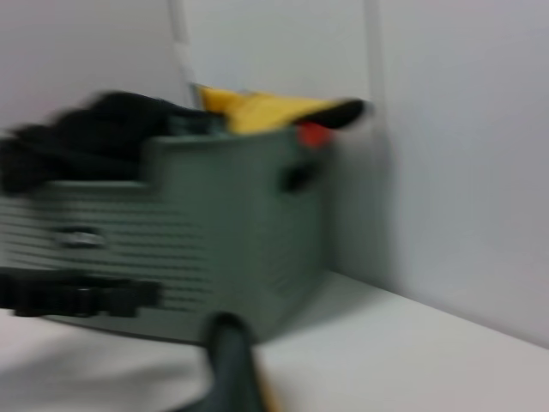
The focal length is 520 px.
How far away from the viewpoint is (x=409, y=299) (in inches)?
22.30

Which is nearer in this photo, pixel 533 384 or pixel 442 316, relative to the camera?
pixel 533 384

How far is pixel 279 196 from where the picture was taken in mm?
513

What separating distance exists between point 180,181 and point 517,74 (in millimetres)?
291

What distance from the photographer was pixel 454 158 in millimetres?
487

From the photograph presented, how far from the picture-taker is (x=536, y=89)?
16.42 inches

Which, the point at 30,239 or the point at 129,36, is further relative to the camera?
the point at 129,36

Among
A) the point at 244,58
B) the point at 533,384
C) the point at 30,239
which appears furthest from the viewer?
the point at 244,58

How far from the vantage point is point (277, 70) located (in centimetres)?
64.7

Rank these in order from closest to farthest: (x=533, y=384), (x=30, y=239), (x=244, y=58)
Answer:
(x=533, y=384) → (x=30, y=239) → (x=244, y=58)

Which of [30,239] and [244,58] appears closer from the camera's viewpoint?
[30,239]

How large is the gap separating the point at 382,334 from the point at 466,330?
79 millimetres

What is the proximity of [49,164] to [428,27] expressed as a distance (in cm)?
36.9

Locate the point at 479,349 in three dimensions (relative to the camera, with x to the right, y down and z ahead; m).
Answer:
(0.175, 0.125, 0.462)

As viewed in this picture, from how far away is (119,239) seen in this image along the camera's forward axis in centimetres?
47.6

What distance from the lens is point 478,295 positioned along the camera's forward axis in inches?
19.65

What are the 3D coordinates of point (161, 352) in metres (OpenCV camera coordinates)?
(-0.116, 0.141, 0.509)

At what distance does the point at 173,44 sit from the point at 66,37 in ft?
0.529

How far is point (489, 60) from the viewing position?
44.2 centimetres

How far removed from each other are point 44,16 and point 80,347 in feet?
1.580

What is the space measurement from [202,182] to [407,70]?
0.228 meters

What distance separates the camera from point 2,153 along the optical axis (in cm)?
47.8

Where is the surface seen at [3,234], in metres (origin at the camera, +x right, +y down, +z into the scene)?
(-0.272, 0.027, 0.516)
